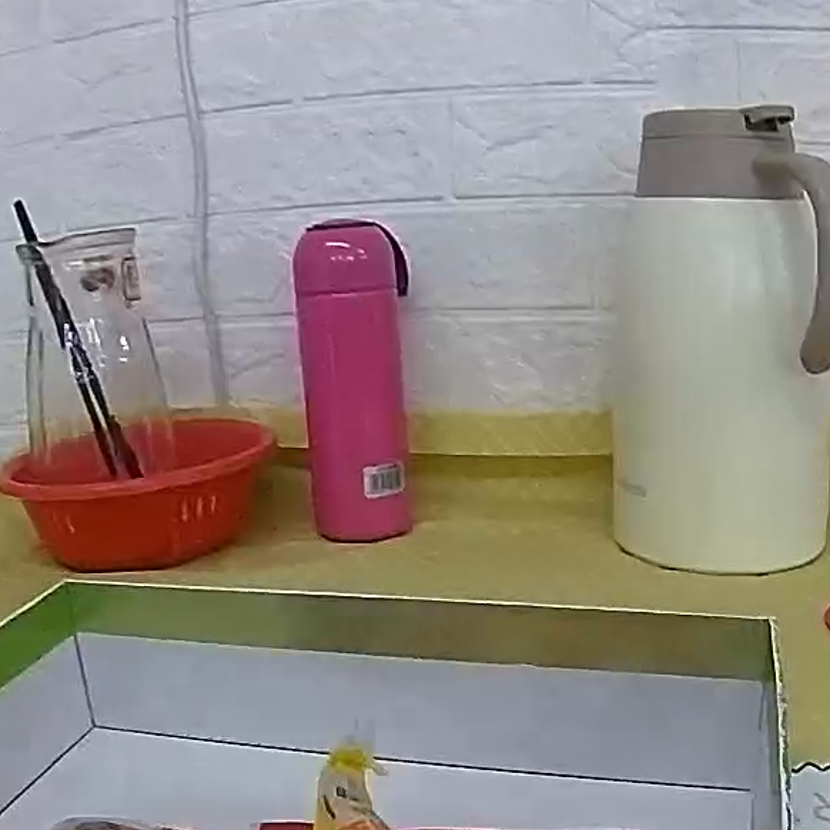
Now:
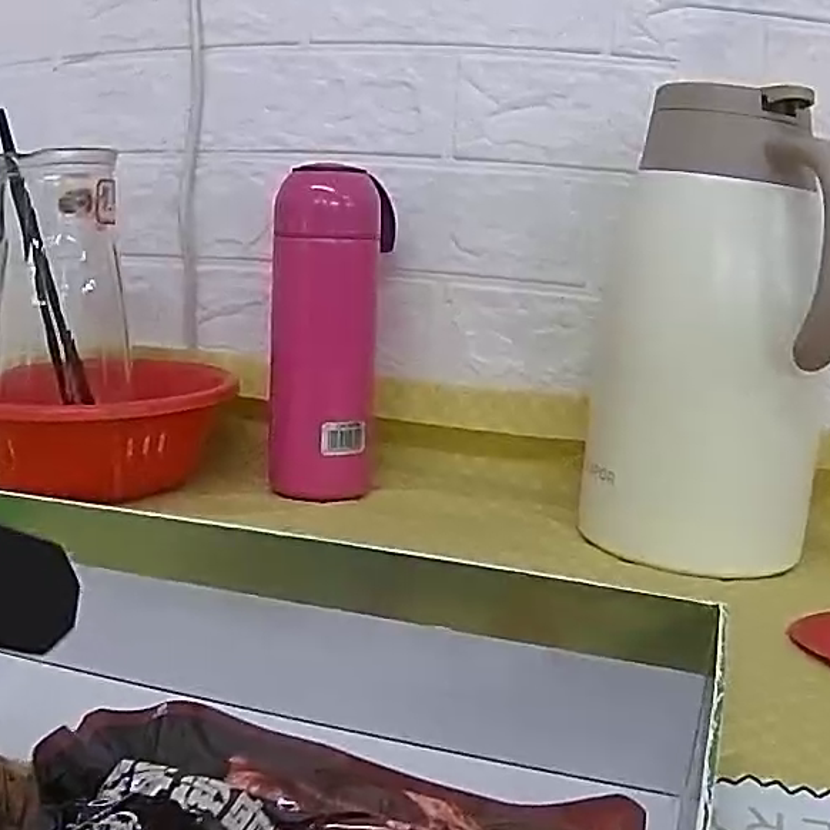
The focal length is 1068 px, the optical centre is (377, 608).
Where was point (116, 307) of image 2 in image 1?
[150, 377]
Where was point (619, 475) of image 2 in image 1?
[648, 489]
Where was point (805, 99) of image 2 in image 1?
[784, 115]
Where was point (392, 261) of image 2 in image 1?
[409, 303]
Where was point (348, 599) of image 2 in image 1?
[433, 647]
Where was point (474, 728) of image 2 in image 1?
[558, 749]
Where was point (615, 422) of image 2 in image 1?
[639, 439]
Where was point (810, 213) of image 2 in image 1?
[802, 223]
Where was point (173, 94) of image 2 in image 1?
[175, 162]
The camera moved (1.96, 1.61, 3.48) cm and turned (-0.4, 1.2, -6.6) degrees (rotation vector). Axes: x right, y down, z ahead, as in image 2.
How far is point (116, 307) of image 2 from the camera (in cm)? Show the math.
Match in image 1: (150, 377)
Lens distortion: too large to triangulate
Depth ≈ 61.0 cm
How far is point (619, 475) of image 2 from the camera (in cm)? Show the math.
Match in image 1: (648, 489)
Lens distortion: small
Without the rotation = (648, 489) rotated by (0.4, -1.2, 6.6) degrees = (637, 513)
Shift in y = 513 - 475 = 38 px
Pixels from centre = 513 - 608 = -95 px
Depth = (focal length × move down - pixels from centre × move ahead) / shift = (1068 × 1.61 - (-95) × 3.48) / 38 = (1719.48 - (-330.6)) / 38 = 2050.08 / 38 = 53.9 cm
